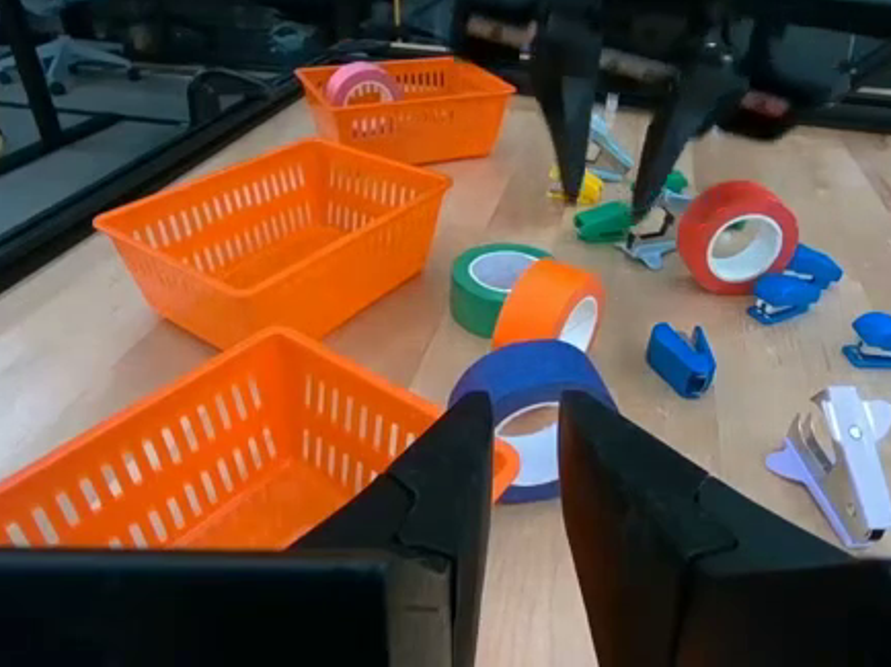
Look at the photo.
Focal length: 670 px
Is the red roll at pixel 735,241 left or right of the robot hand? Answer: right
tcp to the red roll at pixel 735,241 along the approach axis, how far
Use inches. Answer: roughly 10.1 inches
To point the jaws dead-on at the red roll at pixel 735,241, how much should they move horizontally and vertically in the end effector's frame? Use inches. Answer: 5.5 inches right, 1.4 inches down
